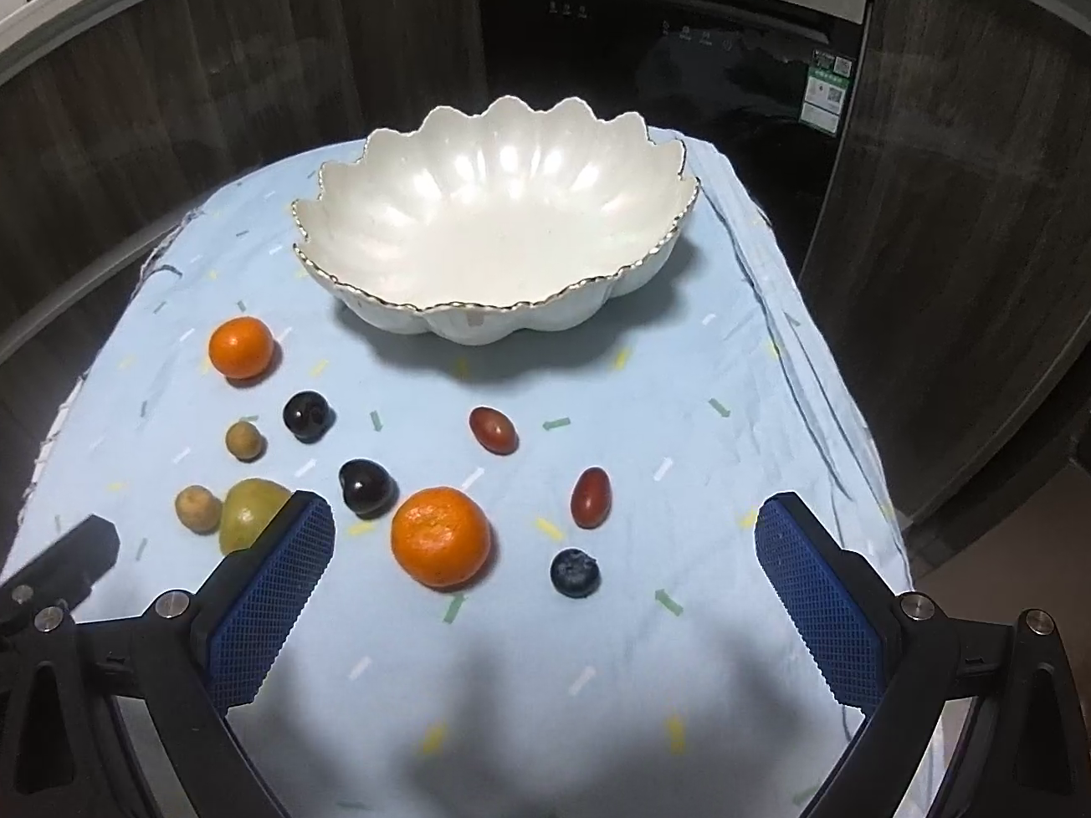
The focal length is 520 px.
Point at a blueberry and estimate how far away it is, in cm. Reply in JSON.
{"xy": [576, 578], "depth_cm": 20.5}
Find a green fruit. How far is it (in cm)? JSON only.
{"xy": [251, 503], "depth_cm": 19.9}
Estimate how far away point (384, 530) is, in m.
0.237
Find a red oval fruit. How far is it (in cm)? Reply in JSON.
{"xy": [590, 503], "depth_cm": 23.1}
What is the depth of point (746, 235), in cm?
37.7
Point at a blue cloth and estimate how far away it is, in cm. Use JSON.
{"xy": [655, 714], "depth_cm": 16.7}
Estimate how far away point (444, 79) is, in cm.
78.1
